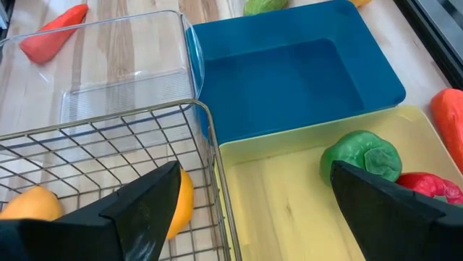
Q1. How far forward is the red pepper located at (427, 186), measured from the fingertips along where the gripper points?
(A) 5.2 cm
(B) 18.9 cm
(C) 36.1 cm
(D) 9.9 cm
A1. (D)

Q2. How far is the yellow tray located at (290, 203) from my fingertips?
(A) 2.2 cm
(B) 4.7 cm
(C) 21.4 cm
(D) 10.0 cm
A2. (C)

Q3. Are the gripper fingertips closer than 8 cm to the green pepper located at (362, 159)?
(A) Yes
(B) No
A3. (B)

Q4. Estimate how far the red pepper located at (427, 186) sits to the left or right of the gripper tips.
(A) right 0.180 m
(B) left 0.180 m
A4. (A)

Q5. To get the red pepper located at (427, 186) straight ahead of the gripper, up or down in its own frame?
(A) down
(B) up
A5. (A)

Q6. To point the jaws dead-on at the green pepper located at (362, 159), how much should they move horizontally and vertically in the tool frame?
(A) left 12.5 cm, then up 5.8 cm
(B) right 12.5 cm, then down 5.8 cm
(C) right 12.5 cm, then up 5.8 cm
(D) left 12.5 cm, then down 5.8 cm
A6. (B)

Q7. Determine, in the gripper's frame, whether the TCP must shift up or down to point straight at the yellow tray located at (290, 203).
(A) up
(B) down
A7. (B)

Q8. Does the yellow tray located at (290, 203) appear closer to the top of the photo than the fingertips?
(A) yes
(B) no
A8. (B)

